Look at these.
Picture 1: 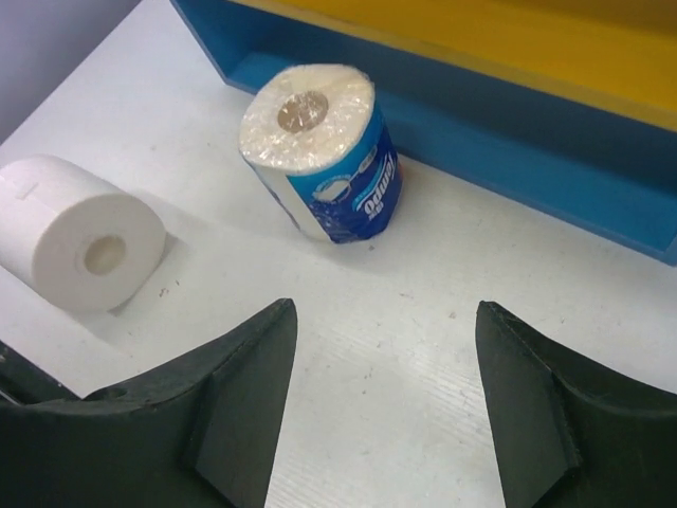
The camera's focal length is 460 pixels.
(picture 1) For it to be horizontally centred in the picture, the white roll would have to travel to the right.
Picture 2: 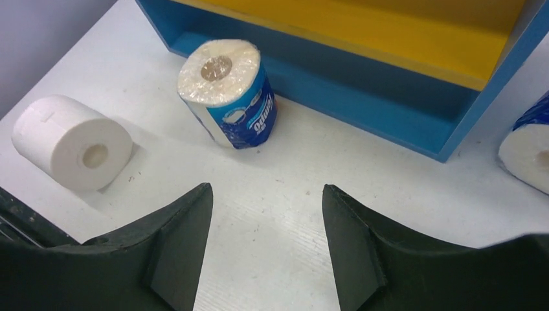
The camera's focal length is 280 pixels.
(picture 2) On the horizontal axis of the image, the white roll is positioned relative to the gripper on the left.
